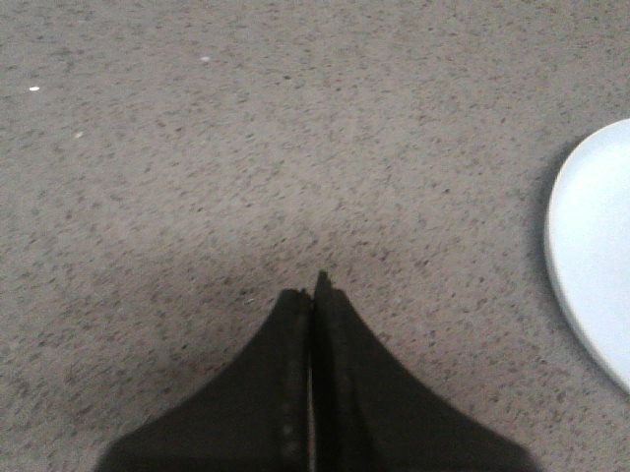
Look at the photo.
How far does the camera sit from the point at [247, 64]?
About 28.8 centimeters.
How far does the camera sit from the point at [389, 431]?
About 6.4 centimeters.
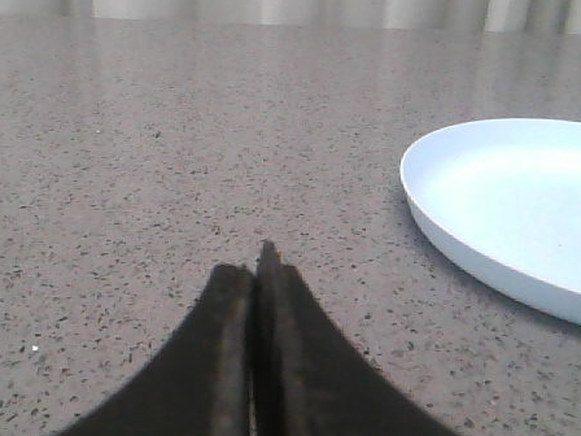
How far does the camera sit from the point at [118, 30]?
About 62.7 centimeters.
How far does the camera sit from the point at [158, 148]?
About 37.3 centimeters.
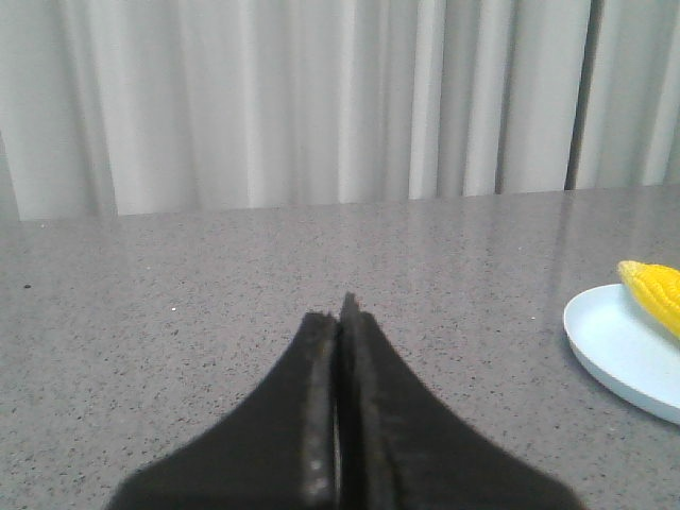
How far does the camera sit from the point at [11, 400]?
About 36.9 centimeters.
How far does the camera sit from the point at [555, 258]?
About 58.0 centimeters.
